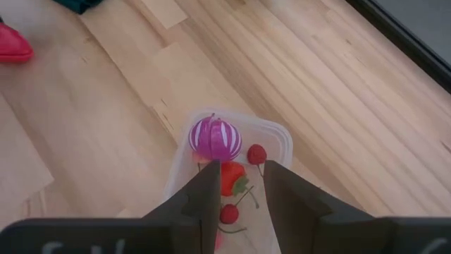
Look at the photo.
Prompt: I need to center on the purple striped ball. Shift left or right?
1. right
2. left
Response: 2

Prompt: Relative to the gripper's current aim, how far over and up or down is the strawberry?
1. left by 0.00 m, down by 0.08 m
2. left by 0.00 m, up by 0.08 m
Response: 1

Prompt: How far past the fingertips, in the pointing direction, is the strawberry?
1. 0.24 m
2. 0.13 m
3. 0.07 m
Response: 2

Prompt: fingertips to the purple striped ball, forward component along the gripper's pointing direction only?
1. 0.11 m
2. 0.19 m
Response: 1

